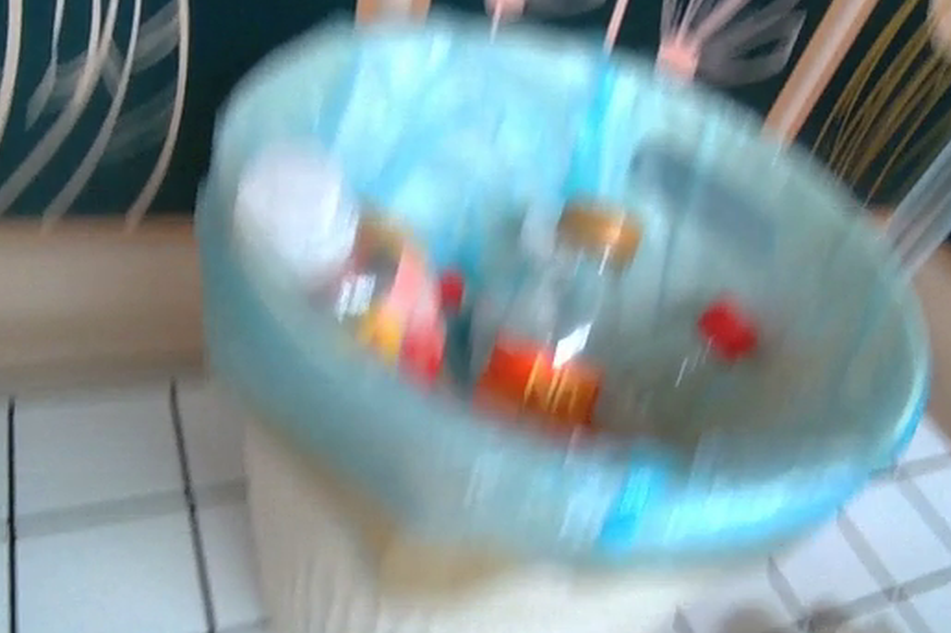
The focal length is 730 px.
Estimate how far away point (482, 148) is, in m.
0.36
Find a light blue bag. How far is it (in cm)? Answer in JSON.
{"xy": [458, 128], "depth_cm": 35.1}
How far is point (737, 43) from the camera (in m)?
0.53
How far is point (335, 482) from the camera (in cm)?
19.5
